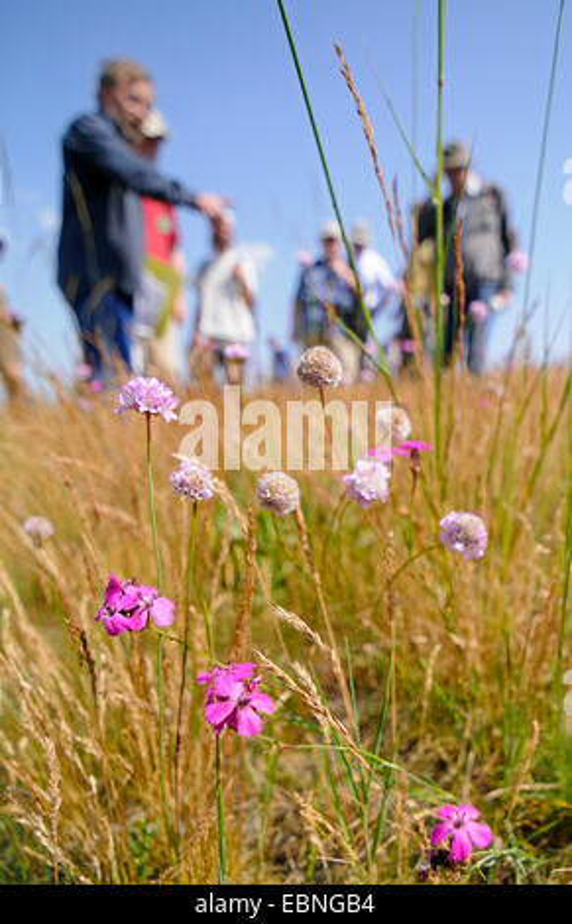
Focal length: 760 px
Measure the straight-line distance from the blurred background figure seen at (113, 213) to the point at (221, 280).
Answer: 1.4 meters
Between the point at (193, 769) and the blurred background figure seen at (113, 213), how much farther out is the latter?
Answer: 1.7 meters
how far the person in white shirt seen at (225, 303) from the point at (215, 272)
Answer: 0.2 meters
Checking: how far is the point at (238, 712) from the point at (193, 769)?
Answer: 0.4 meters
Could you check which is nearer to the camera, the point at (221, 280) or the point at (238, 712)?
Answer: the point at (238, 712)
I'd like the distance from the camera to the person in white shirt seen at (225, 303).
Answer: 4.4 meters
